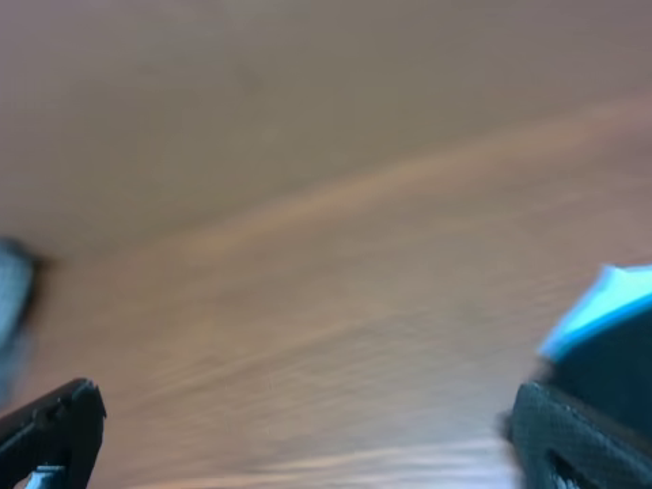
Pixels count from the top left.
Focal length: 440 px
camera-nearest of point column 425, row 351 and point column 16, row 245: point column 425, row 351
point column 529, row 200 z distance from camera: 0.474 m
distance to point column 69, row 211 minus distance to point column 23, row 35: 0.167 m
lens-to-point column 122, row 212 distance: 0.639 m
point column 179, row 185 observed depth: 0.612 m
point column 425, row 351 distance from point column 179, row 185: 0.407 m
